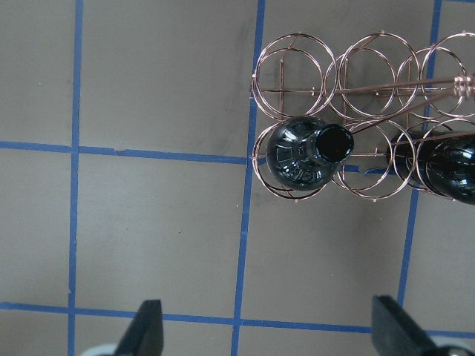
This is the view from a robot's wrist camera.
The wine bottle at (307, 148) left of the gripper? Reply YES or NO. NO
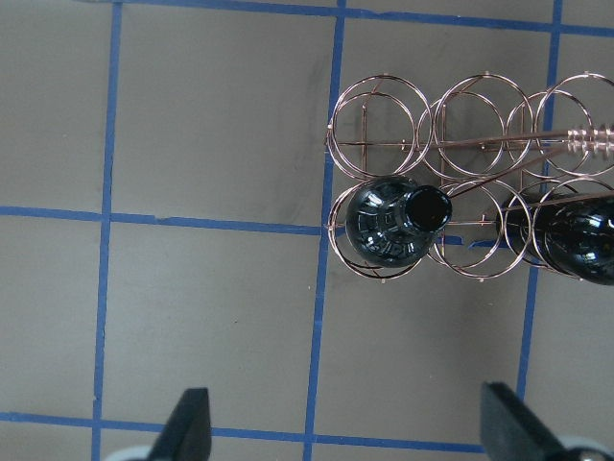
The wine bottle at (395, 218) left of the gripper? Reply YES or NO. NO
